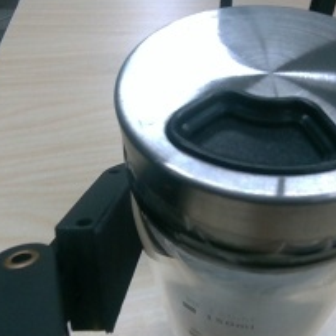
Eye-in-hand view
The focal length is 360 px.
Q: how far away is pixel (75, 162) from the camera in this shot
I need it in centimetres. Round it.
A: Roughly 31 cm.
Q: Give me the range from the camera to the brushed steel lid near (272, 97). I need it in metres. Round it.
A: It's 0.07 m away.
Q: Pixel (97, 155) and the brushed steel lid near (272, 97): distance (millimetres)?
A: Estimated: 261 mm.
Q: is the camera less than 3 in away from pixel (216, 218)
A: Yes.
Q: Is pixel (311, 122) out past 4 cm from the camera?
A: Yes.
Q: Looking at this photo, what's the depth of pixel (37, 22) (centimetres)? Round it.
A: Depth: 47 cm.
